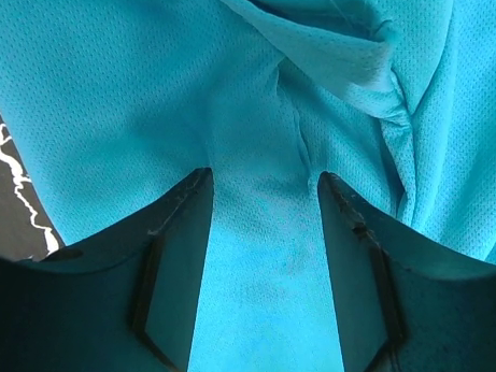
Operator: What advance is still needed to bring the fingertips level with the teal cloth at (392,27) in millimeters?
Robot: 16
Operator: lateral delta fingertips to the teal cloth at (392,27)
Report lengths in millimeters.
Robot: 36 right
